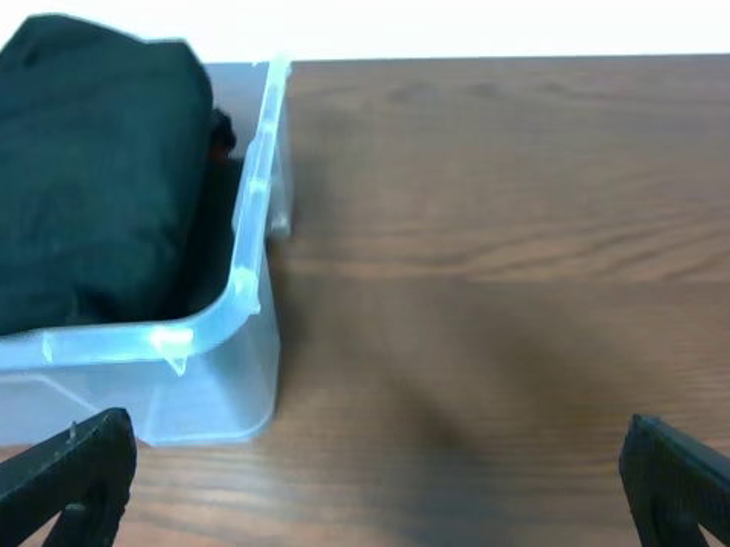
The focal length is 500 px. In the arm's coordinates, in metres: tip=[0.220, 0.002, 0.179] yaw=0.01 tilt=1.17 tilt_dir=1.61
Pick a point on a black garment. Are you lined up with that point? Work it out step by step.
Black garment: pixel (52, 158)
Going straight down, the gripper lands: below the image
Gap right in the image ≈ -0.162 m
Gap up in the image ≈ 0.163 m
Image right, in the arm's axes = (cos(yaw), sin(yaw)) = (cos(0.01), sin(0.01)) = (1.000, 0.010)
Image up, in the arm's axes = (-sin(yaw), cos(yaw)) = (-0.010, 1.000)
Move = gap right · image right + gap up · image up = -0.162 · (1.000, 0.010) + 0.163 · (-0.010, 1.000) = (-0.164, 0.161) m
Goal = tip + move = (0.220, 0.002) + (-0.164, 0.161) = (0.056, 0.163) m
Distance to move = √((-0.164)² + 0.161²) = 0.230 m
Lined up (within 0.02 m)? 0.230 ≥ 0.02, so no
